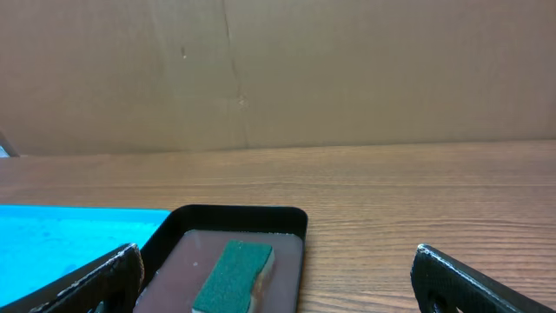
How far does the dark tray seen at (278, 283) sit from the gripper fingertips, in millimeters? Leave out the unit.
233

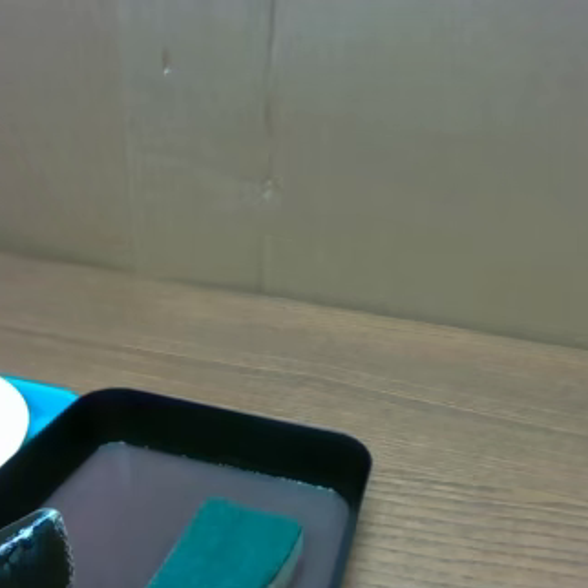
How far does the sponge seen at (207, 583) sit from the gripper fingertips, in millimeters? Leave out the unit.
203

